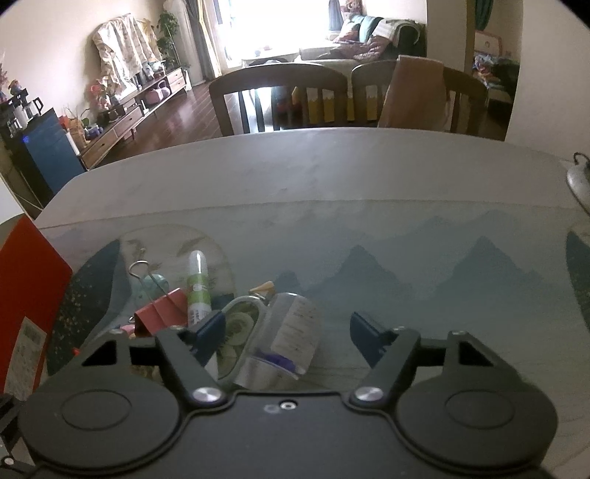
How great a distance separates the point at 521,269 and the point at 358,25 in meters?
3.353

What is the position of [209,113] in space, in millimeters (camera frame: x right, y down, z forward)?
(-896, -1556, 2690)

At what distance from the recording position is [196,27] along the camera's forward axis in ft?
10.207

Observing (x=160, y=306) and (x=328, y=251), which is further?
(x=328, y=251)

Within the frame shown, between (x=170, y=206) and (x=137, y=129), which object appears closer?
(x=170, y=206)

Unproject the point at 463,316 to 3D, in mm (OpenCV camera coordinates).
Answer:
(138, 50, 183)

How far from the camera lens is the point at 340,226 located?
0.262 meters

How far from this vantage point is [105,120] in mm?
2250

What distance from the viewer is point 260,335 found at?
167 millimetres

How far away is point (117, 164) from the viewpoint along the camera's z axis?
46.0cm

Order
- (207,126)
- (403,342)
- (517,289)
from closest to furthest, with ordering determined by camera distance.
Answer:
(403,342), (517,289), (207,126)

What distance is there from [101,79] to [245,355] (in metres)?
3.499

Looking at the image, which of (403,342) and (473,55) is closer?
(403,342)

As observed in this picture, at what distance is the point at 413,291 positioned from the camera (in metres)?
0.205

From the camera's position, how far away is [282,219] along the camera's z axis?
0.914ft

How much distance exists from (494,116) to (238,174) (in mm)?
3215

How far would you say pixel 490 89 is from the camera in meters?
1.955

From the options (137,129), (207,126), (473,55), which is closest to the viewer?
(473,55)

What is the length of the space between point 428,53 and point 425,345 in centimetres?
196.5

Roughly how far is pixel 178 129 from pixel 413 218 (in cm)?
293.9

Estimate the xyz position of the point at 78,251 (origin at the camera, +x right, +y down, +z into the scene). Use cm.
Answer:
(-30.0, -0.2, 30.5)

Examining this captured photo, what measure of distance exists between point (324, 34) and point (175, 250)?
4643mm

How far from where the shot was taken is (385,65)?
645mm
